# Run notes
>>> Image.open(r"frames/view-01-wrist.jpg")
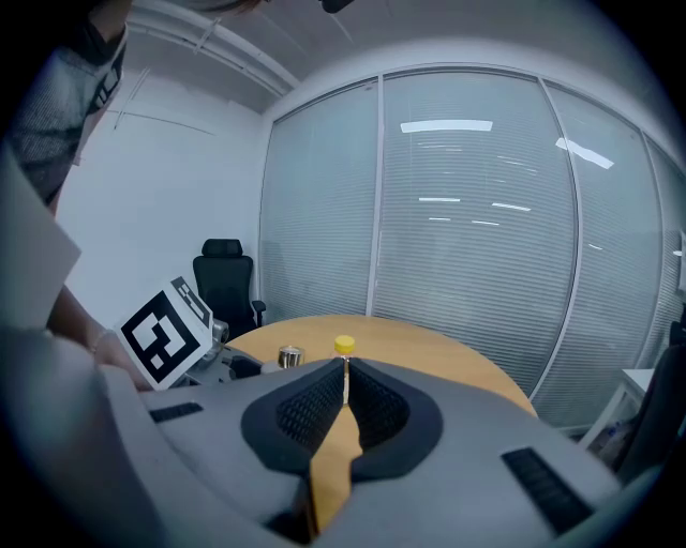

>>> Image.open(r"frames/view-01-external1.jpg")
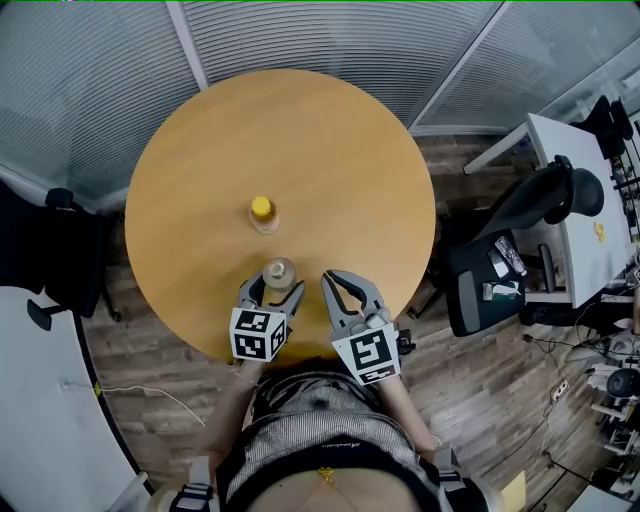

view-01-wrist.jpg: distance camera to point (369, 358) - 51.6 cm.
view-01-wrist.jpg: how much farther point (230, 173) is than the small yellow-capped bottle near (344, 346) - 85.9 cm.
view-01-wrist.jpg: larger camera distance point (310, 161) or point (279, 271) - Point (279, 271).
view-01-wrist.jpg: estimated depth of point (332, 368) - 9.4 cm.
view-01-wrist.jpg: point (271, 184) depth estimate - 120.5 cm.
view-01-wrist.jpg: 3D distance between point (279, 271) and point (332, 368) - 127.3 cm.
